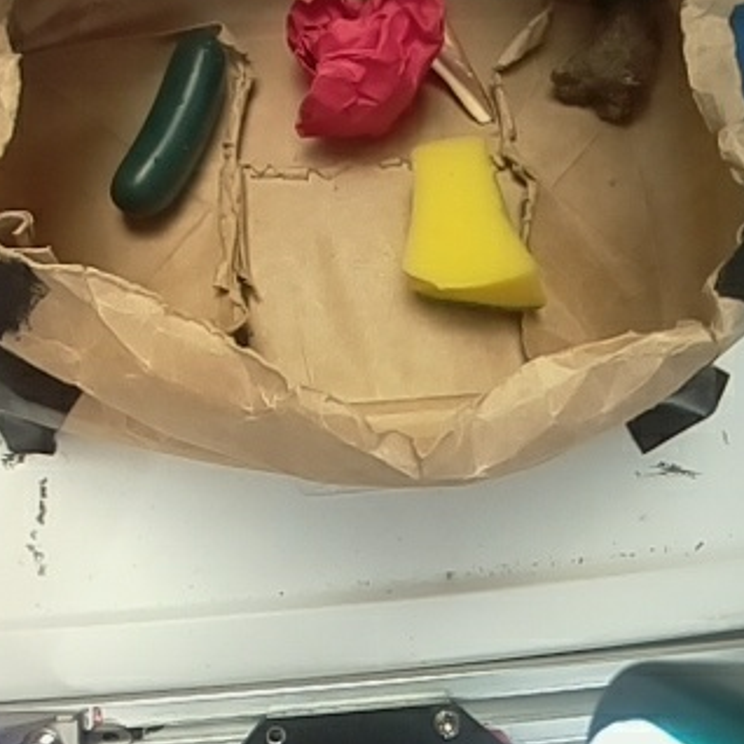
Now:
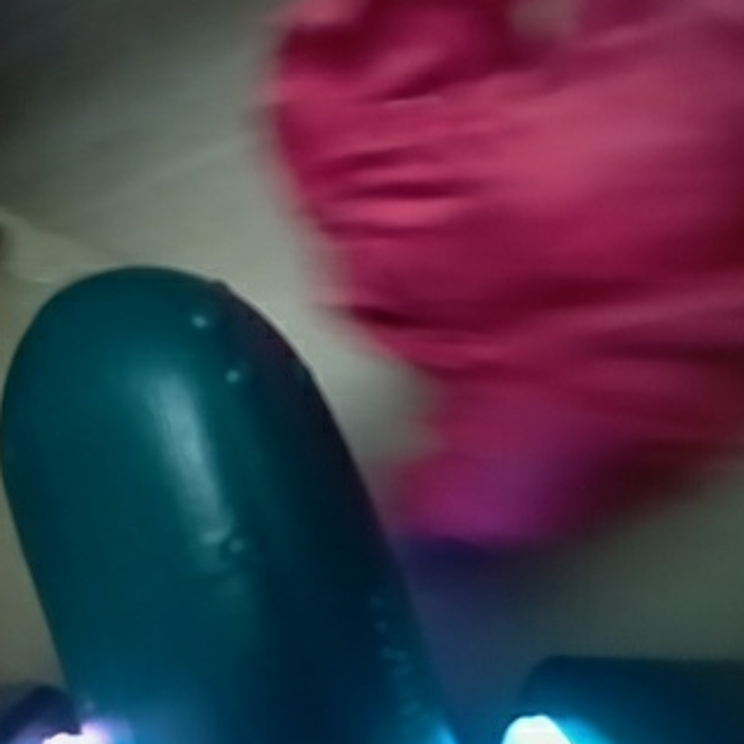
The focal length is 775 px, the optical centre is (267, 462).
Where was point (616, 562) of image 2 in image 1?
[353, 177]
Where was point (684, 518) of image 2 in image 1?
[376, 170]
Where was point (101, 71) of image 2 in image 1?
out of view
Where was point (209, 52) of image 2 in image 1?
out of view
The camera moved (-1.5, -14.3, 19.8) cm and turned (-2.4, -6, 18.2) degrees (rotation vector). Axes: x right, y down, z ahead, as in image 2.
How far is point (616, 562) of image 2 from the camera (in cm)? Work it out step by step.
Match in image 1: (353, 177)
Lens distortion: small
Corrected for the turn = (353, 177) rotated by (2.4, 6, -18.2) degrees = (335, 111)
Parallax in y = 111 − 562 = -451 px
Pixels from centre = 111 − 462 = -351 px
Depth = (focal length × move down − pixels from centre × move ahead) / parallax = (775 × (-14.3) − (-351) × 19.8) / (-451) = (-11082.5 − (-6949.8)) / (-451) = -4132.7 / (-451) = 9.2 cm
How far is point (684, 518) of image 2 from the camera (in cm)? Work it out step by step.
Match in image 1: (376, 170)
Lens distortion: too large to triangulate
Estimated depth ≈ 8.8 cm
